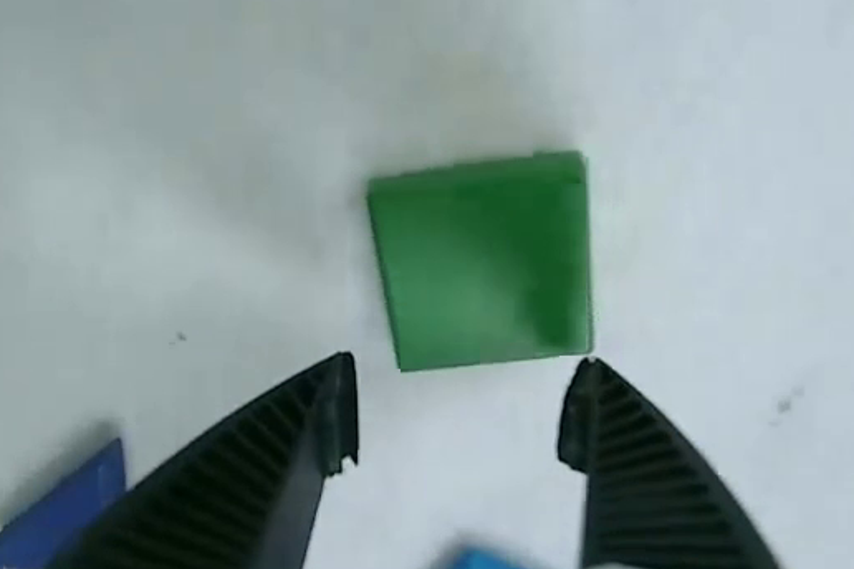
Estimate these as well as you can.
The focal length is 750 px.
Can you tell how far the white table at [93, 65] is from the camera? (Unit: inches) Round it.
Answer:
5 inches
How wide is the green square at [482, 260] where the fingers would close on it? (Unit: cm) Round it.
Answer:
4 centimetres
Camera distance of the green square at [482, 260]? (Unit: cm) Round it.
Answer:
14 centimetres
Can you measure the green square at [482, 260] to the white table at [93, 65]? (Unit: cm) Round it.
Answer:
8 centimetres
